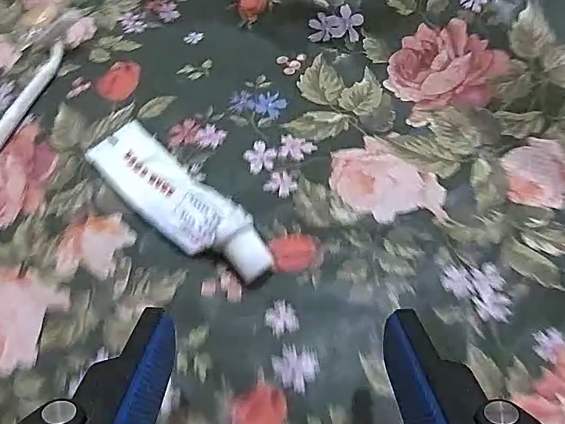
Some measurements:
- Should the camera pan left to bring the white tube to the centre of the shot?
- yes
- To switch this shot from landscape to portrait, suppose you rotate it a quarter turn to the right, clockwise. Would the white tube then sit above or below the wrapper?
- below
